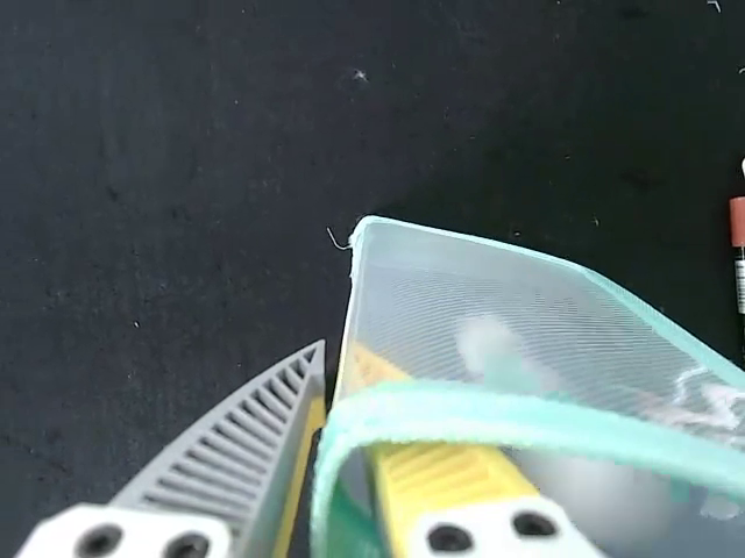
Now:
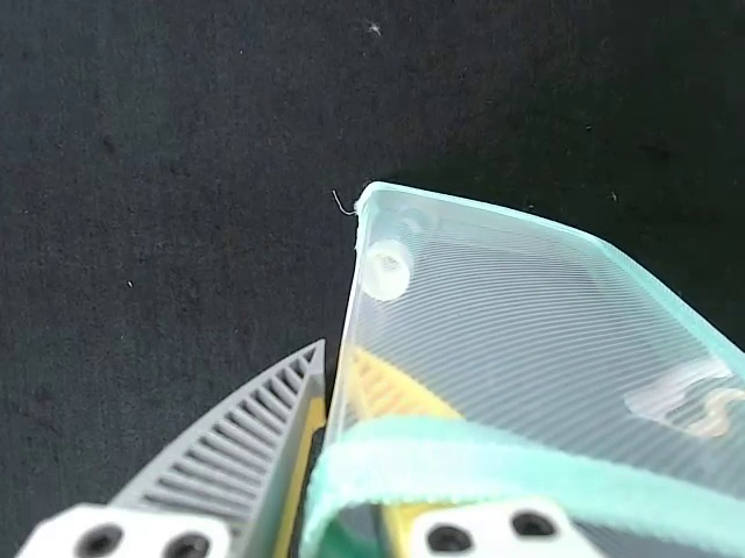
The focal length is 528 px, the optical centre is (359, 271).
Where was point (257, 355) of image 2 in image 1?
hidden
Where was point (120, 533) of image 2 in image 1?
on the gripper
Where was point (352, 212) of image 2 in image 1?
[346, 246]
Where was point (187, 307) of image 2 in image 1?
[191, 344]
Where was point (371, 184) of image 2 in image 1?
[364, 218]
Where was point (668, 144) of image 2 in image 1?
[646, 170]
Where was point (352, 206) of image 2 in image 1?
[346, 241]
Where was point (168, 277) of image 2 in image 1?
[172, 316]
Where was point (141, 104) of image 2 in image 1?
[143, 154]
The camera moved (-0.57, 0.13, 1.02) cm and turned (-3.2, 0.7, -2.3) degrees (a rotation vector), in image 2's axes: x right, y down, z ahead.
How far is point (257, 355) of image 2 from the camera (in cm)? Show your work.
Match in image 1: hidden, so can't triangulate
Depth ≈ 26.4 cm
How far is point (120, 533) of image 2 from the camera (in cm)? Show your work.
Match in image 1: it moves with the camera, so can't triangulate
Depth ≈ 7.6 cm
